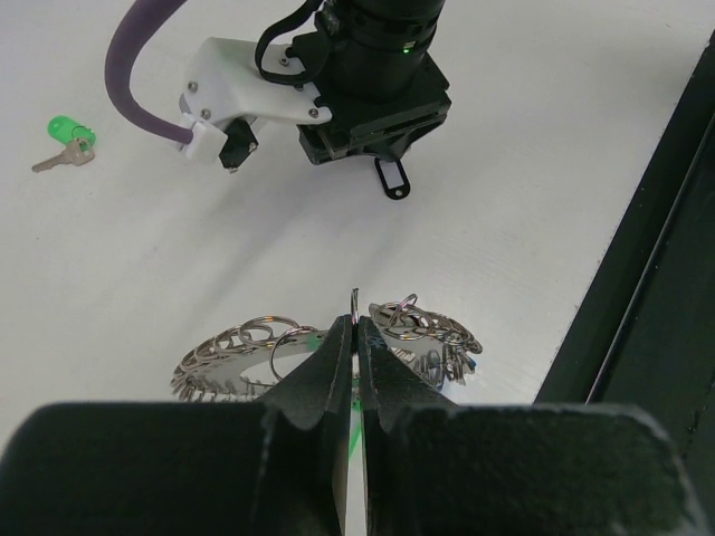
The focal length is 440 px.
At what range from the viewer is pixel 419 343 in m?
0.186

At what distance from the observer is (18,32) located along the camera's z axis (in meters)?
0.433

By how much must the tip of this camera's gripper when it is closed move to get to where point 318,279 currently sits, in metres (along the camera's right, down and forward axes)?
(-0.030, -0.013, 0.190)

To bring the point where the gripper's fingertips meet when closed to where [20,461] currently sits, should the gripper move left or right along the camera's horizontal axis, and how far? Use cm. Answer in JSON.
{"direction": "left", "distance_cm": 2.3}

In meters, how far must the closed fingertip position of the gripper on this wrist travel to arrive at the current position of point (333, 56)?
0.161

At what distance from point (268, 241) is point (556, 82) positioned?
0.307m

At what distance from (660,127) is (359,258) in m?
0.302

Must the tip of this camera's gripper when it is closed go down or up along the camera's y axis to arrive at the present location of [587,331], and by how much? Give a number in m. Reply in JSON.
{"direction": "down", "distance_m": 0.025}

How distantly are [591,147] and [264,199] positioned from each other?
28.8cm

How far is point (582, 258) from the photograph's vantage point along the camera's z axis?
346 millimetres

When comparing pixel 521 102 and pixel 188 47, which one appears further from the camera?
pixel 188 47

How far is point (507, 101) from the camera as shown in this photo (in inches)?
15.82

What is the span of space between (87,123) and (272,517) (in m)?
0.460

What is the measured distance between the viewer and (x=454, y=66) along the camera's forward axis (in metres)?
0.417

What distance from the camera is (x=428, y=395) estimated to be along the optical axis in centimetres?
8.2

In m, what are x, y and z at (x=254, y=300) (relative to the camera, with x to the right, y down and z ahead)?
(-0.081, 0.020, 0.333)

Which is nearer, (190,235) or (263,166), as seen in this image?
(190,235)

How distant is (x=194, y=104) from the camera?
0.233 m

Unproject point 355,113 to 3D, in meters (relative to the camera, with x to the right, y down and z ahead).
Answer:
(-0.002, -0.092, 0.250)

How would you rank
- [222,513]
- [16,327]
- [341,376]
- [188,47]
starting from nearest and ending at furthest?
[222,513] < [341,376] < [16,327] < [188,47]

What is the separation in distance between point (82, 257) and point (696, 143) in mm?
537

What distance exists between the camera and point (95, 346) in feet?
1.052

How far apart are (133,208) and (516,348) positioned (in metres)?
0.325

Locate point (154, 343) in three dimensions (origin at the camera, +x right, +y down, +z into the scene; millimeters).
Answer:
(-152, 50, 322)

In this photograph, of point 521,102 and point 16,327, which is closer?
point 16,327

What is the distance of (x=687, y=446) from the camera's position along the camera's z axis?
292 mm

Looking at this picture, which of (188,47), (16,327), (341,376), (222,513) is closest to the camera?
(222,513)
